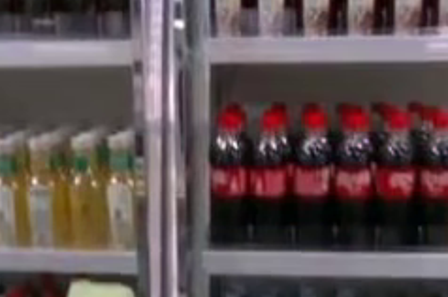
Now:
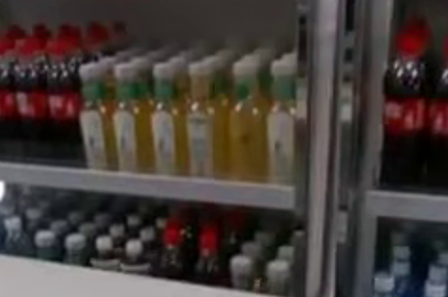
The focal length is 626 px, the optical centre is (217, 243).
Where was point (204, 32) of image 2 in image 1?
[36, 115]
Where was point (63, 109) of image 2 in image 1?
out of view
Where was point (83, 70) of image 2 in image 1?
out of view
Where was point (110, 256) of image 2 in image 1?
out of view
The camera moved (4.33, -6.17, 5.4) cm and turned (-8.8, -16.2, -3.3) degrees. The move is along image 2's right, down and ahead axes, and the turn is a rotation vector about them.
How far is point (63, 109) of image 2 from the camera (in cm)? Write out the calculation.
In image 1: out of view, so can't triangulate
Estimated depth ≈ 117.2 cm
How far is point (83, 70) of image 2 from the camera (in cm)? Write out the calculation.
In image 1: out of view, so can't triangulate
Estimated depth ≈ 113.0 cm
